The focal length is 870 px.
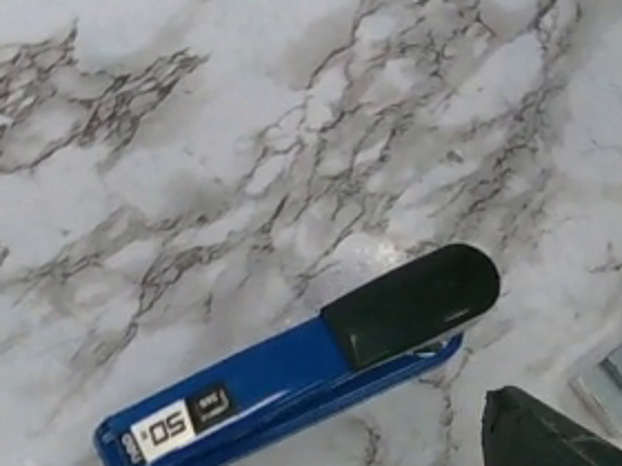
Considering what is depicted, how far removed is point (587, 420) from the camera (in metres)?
0.358

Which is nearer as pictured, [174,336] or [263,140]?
[174,336]

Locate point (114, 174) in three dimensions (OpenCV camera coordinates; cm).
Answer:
(-8.0, -2.4, 35.2)

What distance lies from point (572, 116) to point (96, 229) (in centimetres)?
22.8

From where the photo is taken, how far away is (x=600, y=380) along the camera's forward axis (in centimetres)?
35.9

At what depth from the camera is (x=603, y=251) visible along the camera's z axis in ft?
1.290

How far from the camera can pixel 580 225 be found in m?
0.396

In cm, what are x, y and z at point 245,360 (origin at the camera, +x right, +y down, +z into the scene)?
(-2.2, 4.3, 28.9)

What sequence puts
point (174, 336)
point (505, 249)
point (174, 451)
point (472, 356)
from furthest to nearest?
point (505, 249), point (472, 356), point (174, 336), point (174, 451)

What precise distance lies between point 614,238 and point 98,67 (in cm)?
23.9

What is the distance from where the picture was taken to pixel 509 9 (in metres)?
0.437

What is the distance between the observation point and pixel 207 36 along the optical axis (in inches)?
15.34

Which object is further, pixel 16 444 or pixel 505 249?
pixel 505 249

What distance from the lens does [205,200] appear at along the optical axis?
1.170 feet

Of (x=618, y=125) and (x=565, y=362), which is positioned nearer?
(x=565, y=362)

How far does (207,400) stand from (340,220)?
11.4 centimetres

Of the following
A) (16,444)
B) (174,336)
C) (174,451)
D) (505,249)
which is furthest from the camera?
(505,249)

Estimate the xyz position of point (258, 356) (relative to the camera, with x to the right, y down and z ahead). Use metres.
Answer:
(-0.018, 0.041, 0.289)

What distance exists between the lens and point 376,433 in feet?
1.095

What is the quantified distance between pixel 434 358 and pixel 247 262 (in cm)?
8.3

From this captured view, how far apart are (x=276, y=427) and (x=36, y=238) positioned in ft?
0.390

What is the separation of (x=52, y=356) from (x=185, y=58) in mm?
144

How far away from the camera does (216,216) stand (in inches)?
13.98
